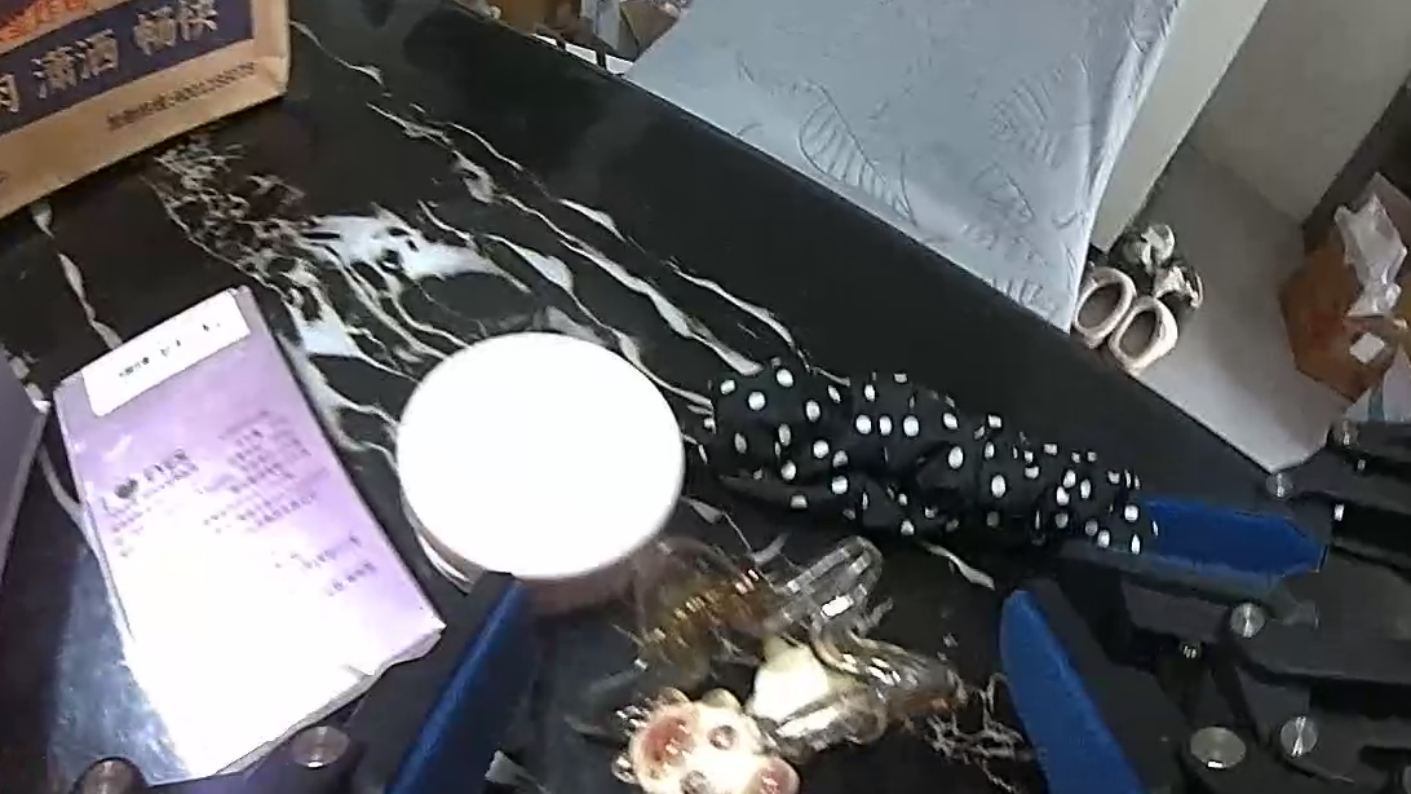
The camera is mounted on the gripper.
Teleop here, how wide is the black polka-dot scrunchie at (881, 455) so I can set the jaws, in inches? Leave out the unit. 1.2
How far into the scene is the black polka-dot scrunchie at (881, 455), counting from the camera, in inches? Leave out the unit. 6.0
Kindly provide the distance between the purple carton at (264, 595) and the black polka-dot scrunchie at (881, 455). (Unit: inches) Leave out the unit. 4.5
